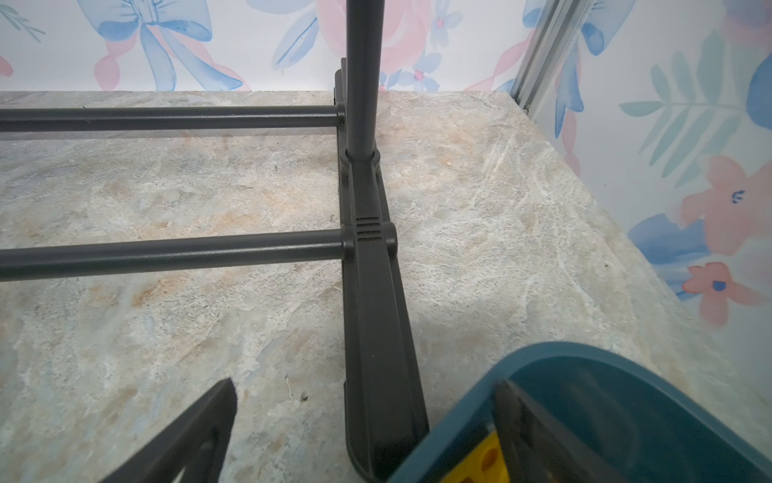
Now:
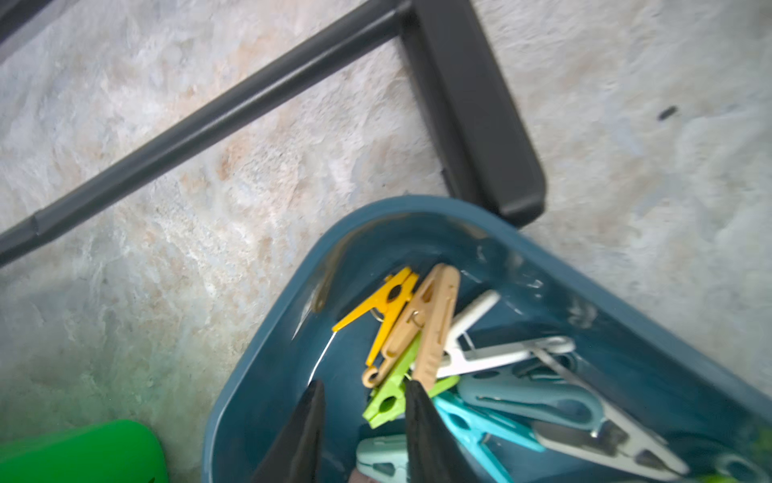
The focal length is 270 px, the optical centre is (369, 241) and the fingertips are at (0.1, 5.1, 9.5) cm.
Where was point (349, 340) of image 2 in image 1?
out of view
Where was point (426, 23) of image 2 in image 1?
[358, 265]
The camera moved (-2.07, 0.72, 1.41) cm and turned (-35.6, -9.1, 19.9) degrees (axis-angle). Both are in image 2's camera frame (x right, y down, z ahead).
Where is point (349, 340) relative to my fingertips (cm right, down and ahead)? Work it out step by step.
Match in image 1: out of view, so can't triangulate
Estimated depth ≈ 16.2 cm
Right of the camera ≈ -1.2 cm
Down from the camera ≈ 5.5 cm
From the fingertips = (right, down, depth) − fingertips = (-1.2, 5.5, 16.2) − (0.1, 5.1, 9.5) = (-1.3, 0.4, 6.7) cm
Would closing now pinch that exact spot? no
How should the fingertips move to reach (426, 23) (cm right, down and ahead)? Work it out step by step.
Match in image 1: (358, 265)
Lens distortion: small, but non-square pixels can throw off triangulation
Estimated depth ≈ 12.3 cm
Right of the camera ≈ 2.6 cm
Down from the camera ≈ -9.3 cm
From the fingertips = (right, down, depth) − fingertips = (2.6, -9.3, 12.3) − (0.1, 5.1, 9.5) = (2.5, -14.4, 2.8) cm
Would closing now pinch that exact spot? no
